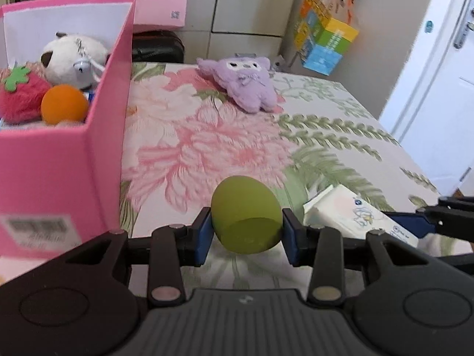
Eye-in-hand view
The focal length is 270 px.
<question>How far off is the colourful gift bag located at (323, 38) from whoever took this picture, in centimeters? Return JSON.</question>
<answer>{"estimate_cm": 75.7}</answer>
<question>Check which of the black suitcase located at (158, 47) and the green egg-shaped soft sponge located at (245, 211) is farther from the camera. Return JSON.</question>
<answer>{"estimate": "black suitcase"}</answer>
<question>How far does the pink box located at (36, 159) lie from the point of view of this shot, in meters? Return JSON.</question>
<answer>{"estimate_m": 0.088}</answer>
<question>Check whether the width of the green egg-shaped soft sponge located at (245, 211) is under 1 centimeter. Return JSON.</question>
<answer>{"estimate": false}</answer>
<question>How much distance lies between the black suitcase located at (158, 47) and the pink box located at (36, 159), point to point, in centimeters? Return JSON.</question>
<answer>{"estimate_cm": 79.3}</answer>
